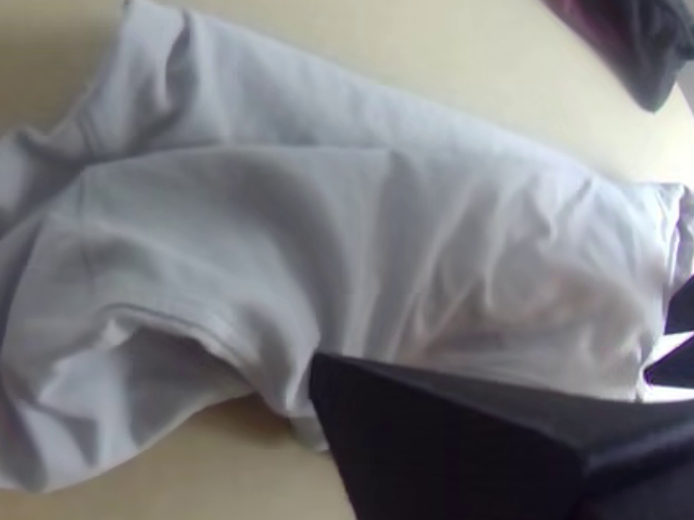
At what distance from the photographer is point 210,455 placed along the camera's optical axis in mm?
233

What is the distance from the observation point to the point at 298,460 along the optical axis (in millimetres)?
252

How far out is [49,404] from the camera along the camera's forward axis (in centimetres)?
17.7

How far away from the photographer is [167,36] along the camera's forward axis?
0.215 m

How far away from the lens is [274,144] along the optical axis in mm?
247

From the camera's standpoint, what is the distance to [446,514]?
7.5 centimetres

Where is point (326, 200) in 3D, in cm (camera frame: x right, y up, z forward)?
(-0.8, 2.4, 23.3)

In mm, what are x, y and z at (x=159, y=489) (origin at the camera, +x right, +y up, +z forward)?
(-73, -99, 217)

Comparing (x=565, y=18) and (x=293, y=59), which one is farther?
(x=565, y=18)

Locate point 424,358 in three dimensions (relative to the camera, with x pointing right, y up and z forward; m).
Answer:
(0.040, -0.047, 0.273)

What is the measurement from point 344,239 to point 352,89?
0.091 m

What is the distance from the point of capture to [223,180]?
0.712 feet

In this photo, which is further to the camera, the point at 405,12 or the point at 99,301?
the point at 405,12

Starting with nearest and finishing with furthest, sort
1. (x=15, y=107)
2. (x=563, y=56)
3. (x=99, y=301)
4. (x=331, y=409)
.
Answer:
(x=331, y=409) < (x=99, y=301) < (x=15, y=107) < (x=563, y=56)

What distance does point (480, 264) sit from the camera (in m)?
0.278

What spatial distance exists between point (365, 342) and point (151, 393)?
3.61 inches

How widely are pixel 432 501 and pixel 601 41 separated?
577mm

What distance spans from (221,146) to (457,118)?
16.3cm

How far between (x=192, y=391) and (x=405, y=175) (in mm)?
136

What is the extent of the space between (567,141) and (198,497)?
0.379 meters

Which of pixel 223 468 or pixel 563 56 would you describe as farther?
pixel 563 56

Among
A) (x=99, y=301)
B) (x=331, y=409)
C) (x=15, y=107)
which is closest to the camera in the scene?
(x=331, y=409)

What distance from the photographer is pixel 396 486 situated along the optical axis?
86 millimetres
